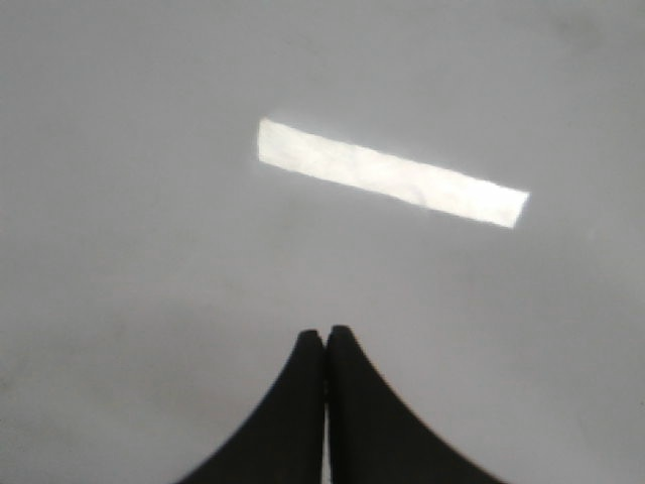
viewer distance to the surface at (375, 343): 20 centimetres
camera depth of the surface at (373, 180): 22 centimetres
the surface at (281, 133) depth from viewpoint: 22 centimetres
the surface at (583, 58) depth value: 24 centimetres
3D dist the surface at (583, 58) to the surface at (281, 133): 15 centimetres
which farther the surface at (260, 445) or the surface at (23, 433): the surface at (23, 433)
